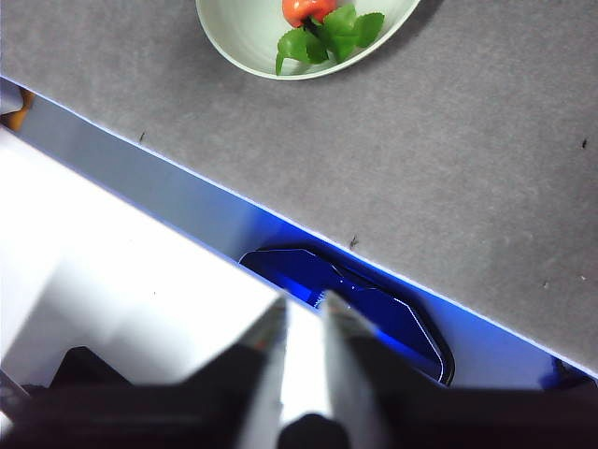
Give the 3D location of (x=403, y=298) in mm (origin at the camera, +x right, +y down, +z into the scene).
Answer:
(217, 170, 947)

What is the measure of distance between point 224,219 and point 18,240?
2.472 ft

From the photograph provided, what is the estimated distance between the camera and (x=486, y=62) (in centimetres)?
29.8

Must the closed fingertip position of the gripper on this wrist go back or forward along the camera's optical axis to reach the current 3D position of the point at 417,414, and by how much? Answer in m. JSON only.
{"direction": "back", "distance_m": 0.077}

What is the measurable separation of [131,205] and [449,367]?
838mm

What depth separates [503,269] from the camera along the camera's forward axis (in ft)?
0.916

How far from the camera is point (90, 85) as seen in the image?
0.413 m

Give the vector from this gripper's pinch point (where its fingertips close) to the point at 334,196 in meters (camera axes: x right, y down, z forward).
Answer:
(0.021, -0.046, 0.189)

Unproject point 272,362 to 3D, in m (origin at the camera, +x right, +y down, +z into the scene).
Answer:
(-0.008, 0.033, 0.099)

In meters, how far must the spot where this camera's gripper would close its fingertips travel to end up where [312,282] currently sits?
0.869

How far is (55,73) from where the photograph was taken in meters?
0.430

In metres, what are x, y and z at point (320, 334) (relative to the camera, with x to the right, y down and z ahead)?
(0.010, 0.081, 0.308)

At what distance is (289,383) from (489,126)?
0.761ft

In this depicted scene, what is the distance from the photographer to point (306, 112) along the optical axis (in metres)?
0.338

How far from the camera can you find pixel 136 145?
15.25 inches

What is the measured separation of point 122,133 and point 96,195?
63 mm

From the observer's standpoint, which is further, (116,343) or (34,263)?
(34,263)

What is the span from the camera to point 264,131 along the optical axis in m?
0.348

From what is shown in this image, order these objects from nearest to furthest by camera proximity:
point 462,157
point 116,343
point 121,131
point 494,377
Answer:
point 462,157 < point 116,343 < point 121,131 < point 494,377

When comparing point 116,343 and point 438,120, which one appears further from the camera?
point 116,343

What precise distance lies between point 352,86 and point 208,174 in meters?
0.139

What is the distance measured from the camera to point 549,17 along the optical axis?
287mm

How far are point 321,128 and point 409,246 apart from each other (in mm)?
115

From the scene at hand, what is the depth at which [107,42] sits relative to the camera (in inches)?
16.26

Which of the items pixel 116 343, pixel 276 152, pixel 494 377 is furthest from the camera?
pixel 494 377

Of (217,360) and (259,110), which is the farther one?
(259,110)

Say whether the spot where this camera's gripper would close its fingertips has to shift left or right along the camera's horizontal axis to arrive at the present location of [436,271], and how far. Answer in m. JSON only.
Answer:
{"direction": "right", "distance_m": 0.090}
